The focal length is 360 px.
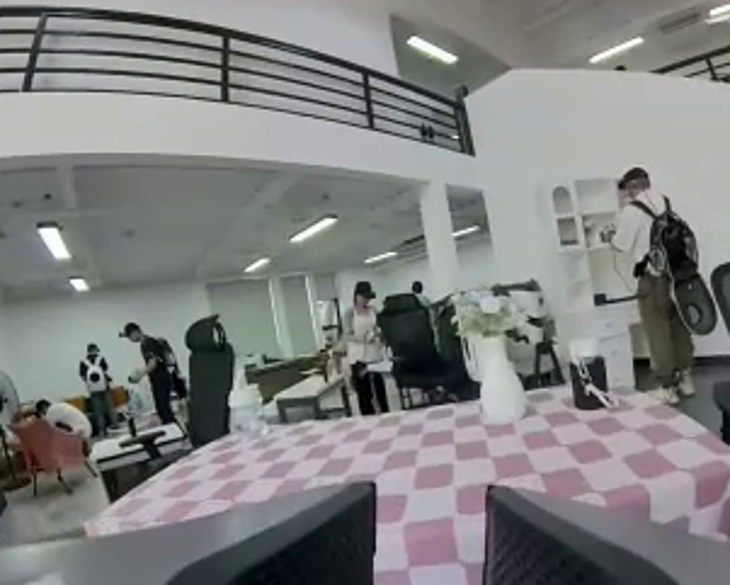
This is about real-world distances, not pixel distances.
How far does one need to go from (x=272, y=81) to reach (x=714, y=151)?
13.172ft

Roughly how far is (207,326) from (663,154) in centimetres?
373.3

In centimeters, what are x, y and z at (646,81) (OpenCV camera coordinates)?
(254.8, -206.0, 256.3)

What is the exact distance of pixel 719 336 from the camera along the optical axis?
7.748 ft

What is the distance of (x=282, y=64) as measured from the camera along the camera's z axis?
3.179m

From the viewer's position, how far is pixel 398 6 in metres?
4.309

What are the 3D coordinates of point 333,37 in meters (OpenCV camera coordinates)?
(-0.433, -2.880, 3.751)

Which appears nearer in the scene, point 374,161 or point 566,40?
point 374,161

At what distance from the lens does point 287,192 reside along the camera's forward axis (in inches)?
166.83

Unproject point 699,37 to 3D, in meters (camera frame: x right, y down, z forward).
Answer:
(5.929, -4.945, 4.297)

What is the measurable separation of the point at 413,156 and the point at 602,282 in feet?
7.482

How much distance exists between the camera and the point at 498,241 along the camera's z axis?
419.7cm

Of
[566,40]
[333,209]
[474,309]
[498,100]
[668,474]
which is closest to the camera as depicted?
[668,474]

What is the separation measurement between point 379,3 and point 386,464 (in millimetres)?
5395

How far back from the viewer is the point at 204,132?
2.586 metres

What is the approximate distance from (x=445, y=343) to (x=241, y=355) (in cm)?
523.3

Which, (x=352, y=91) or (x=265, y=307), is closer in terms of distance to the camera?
(x=352, y=91)

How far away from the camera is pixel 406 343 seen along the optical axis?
123.89 inches

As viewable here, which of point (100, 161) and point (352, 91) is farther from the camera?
point (352, 91)

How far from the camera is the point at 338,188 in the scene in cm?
441.8

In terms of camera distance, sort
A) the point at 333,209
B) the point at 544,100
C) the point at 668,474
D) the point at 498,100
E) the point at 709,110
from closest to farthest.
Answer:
1. the point at 668,474
2. the point at 709,110
3. the point at 544,100
4. the point at 498,100
5. the point at 333,209

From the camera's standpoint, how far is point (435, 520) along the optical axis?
45.3 centimetres

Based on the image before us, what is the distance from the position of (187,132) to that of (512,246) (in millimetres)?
3392
